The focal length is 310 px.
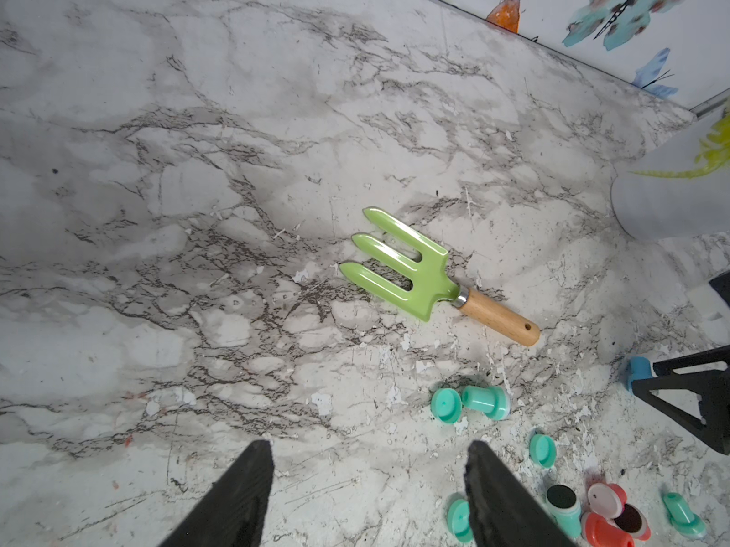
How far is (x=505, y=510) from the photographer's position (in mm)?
63

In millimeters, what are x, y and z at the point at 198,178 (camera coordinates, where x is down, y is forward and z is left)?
(-64, 224, 121)

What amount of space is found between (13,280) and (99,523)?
0.138 metres

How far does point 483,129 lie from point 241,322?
1.044 feet

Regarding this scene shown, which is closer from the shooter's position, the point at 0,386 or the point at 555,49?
the point at 0,386

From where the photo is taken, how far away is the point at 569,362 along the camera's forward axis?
0.328 metres

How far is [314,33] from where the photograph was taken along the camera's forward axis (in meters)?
0.288

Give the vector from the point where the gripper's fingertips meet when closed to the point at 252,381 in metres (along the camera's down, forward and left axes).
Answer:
(0.018, 0.116, 0.078)

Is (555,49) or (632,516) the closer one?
(632,516)

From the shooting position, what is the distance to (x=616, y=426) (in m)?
0.336

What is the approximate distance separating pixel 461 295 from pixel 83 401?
10.60 inches

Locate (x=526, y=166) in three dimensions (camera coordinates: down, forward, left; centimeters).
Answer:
(-11.8, 36.6, -19.1)

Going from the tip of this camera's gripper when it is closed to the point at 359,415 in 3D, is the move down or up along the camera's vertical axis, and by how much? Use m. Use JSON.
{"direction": "down", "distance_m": 0.050}

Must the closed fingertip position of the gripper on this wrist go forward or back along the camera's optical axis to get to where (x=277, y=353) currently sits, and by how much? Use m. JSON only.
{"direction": "forward", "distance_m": 0.126}

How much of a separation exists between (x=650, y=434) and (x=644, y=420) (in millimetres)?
16

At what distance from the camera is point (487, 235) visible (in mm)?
320

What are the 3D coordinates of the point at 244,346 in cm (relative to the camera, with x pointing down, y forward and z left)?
(4.8, 21.3, 8.4)

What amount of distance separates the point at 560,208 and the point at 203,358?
0.405 metres

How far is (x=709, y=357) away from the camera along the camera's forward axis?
0.965ft

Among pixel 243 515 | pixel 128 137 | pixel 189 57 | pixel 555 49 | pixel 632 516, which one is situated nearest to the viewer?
pixel 243 515

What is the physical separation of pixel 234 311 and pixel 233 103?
154mm

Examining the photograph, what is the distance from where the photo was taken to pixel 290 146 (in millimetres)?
256

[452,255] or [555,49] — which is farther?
[555,49]

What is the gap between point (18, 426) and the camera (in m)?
0.164

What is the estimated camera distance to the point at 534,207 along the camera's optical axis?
1.170ft

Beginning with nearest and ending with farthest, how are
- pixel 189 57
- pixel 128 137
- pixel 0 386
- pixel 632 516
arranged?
pixel 0 386, pixel 128 137, pixel 189 57, pixel 632 516

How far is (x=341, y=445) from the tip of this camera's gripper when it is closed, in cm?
14.7
